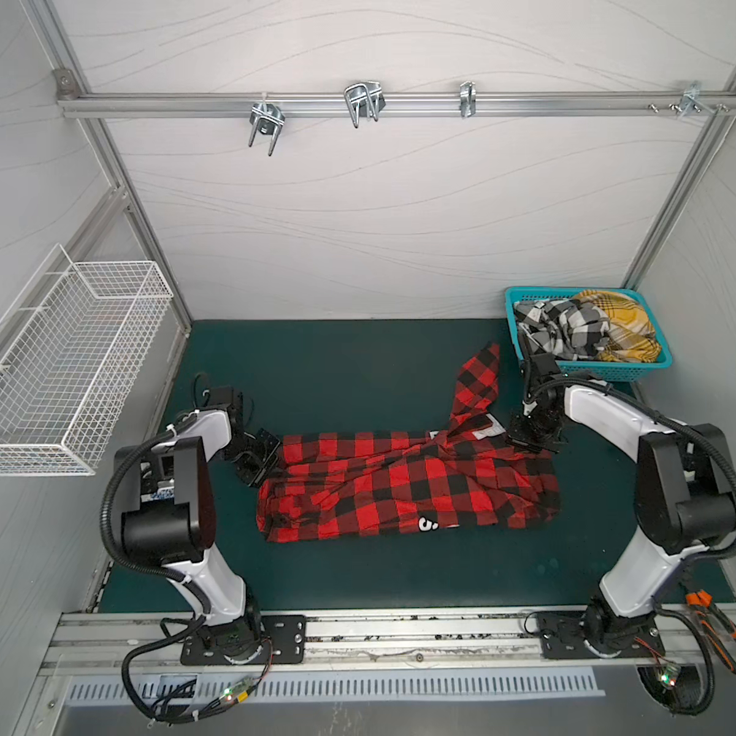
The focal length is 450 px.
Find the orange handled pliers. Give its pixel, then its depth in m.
(693, 595), 0.786 m
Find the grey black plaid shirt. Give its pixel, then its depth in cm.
(578, 325), 107.8 cm
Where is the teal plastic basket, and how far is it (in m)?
(614, 370), 1.057 m
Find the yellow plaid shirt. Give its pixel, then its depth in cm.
(631, 338), 106.7 cm
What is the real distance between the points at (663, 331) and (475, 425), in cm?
51.9
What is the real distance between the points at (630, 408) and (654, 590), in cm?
24.0
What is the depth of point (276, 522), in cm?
86.0
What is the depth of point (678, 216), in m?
1.015
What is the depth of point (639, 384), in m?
1.173
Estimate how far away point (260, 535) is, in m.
0.862
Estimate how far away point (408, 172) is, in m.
0.947
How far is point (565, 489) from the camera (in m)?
0.914
